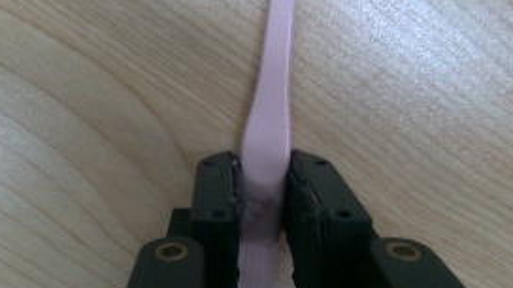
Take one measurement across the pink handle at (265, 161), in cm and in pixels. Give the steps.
Physical size ≈ 1.0 cm
Endpoints: (241, 159), (288, 164)
Size in the image = sqrt((288 - 241)^2 + (164 - 159)^2) = 47 px
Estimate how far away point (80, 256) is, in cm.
11.8
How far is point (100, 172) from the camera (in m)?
0.11
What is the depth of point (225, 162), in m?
0.09
